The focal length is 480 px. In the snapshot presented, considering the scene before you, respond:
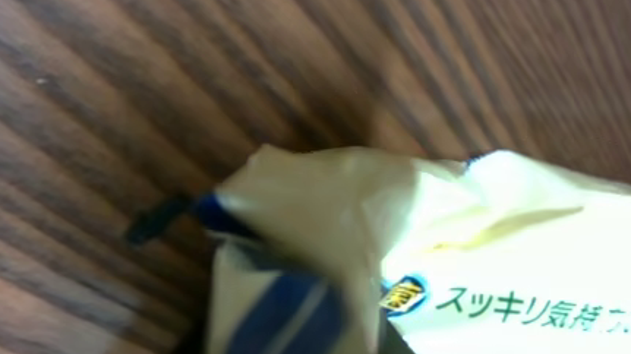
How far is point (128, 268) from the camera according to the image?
0.087 m

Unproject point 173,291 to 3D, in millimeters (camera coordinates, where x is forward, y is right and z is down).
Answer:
(94, -28, 23)

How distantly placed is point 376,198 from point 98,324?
0.059 meters

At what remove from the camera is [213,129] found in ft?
0.263

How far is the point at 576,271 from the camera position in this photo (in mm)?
115

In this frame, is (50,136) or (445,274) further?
(445,274)

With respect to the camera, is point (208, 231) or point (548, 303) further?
point (548, 303)

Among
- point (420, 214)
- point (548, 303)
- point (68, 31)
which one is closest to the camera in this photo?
point (68, 31)

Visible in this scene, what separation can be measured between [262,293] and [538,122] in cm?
7.9

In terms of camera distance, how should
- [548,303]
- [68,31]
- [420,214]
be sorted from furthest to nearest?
[548,303], [420,214], [68,31]

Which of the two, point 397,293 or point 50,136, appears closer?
point 50,136

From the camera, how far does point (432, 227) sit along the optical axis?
0.301 feet

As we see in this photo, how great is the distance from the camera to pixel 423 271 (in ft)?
0.311

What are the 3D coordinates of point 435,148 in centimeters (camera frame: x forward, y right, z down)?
(10.3, 2.6, -0.6)

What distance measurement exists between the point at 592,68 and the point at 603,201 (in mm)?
31

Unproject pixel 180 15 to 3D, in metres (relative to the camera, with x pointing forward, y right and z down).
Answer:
(0.069, -0.020, -0.024)

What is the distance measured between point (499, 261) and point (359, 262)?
45mm

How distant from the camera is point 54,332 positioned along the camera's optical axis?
8.8 cm

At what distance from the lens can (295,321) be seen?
6.5 centimetres

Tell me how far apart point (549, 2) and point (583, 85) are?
0.026m

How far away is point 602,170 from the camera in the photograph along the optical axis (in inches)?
5.21

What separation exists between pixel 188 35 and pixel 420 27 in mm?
42

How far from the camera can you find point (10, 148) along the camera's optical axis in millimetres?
69
